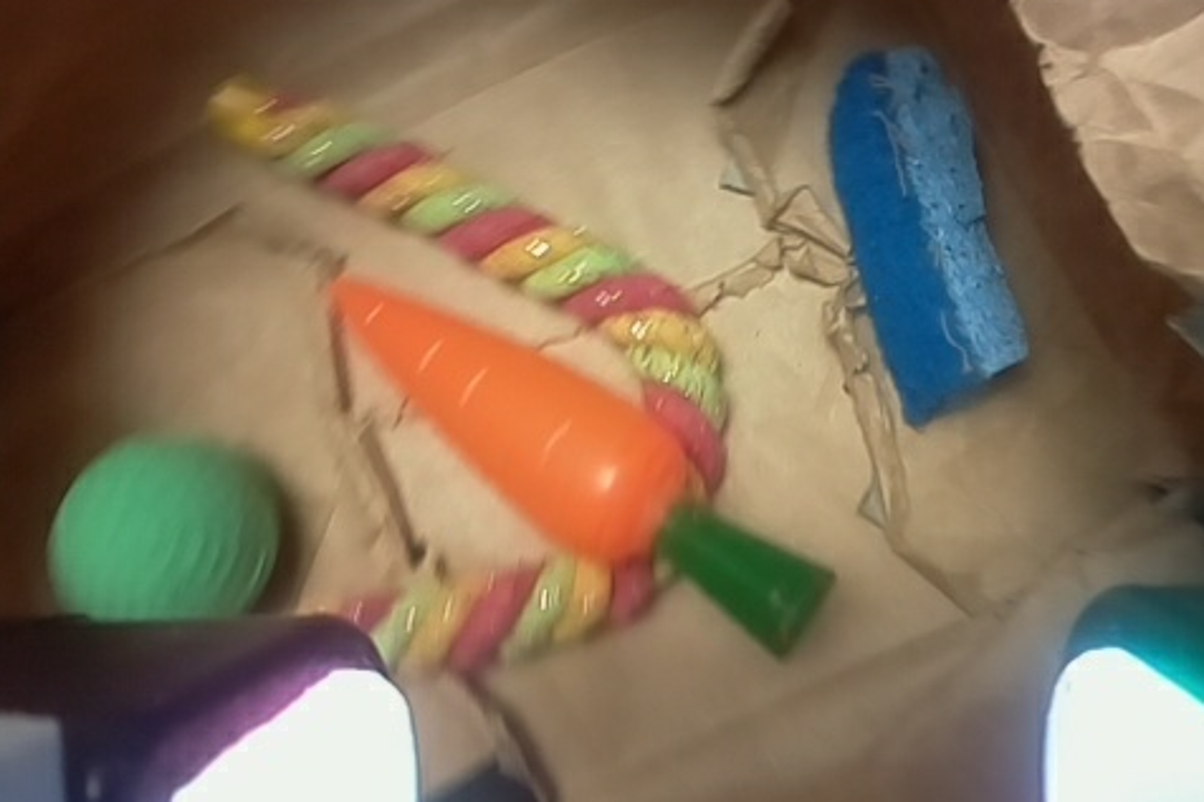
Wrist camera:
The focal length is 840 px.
Calculate the distance from the blue sponge near (927, 228) to the carrot near (519, 418). I need it in cm. Round it.
9 cm
Let me know the length of the blue sponge. I need it in cm. Round it.
7 cm
check: width of the blue sponge < 4.7 cm? Reply YES or NO.
YES
